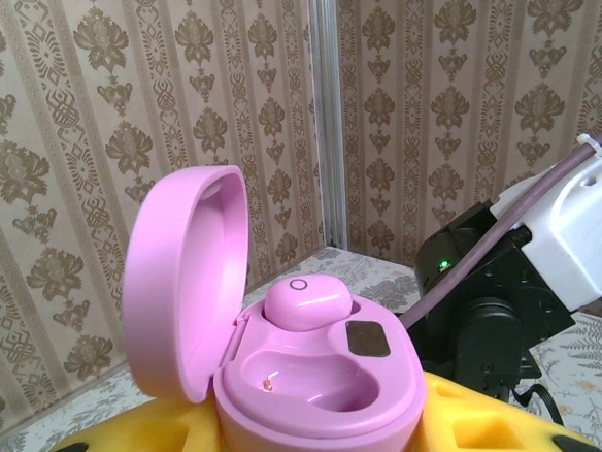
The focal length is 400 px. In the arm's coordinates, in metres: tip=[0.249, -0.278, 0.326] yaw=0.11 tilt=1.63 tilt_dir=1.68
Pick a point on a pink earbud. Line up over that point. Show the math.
Pink earbud: pixel (303, 303)
Where the gripper would land: (318, 395)
Gap right in the picture ≈ -0.002 m
Gap up in the picture ≈ 0.003 m
Picture right, in the arm's axes = (cos(yaw), sin(yaw)) = (cos(0.11), sin(0.11)) = (0.994, 0.110)
Picture up, in the arm's axes = (-sin(yaw), cos(yaw)) = (-0.110, 0.994)
Move = gap right × picture right + gap up × picture up = -0.002 × (0.994, 0.110) + 0.003 × (-0.110, 0.994) = (-0.002, 0.003) m
Target = tip + move = (0.249, -0.278) + (-0.002, 0.003) = (0.247, -0.275) m
Length of the move = √((-0.002)² + 0.003²) = 0.004 m
Lined up before moving (within 0.02 m)? 0.004 < 0.02, so yes
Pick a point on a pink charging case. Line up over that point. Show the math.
Pink charging case: pixel (312, 374)
Where the gripper would land: (318, 395)
Gap right in the picture ≈ 0.000 m
Gap up in the picture ≈ -0.010 m (as if seen from straight overhead; perspective puts the point's pixel above the landing spot)
Picture right, in the arm's axes = (cos(yaw), sin(yaw)) = (cos(0.11), sin(0.11)) = (0.994, 0.110)
Picture up, in the arm's axes = (-sin(yaw), cos(yaw)) = (-0.110, 0.994)
Move = gap right × picture right + gap up × picture up = 0.000 × (0.994, 0.110) + (-0.010) × (-0.110, 0.994) = (0.001, -0.010) m
Target = tip + move = (0.249, -0.278) + (0.001, -0.010) = (0.250, -0.288) m
Length of the move = √(0.001² + (-0.010)²) = 0.010 m
Lined up before moving (within 0.02 m)? 0.010 < 0.02, so yes
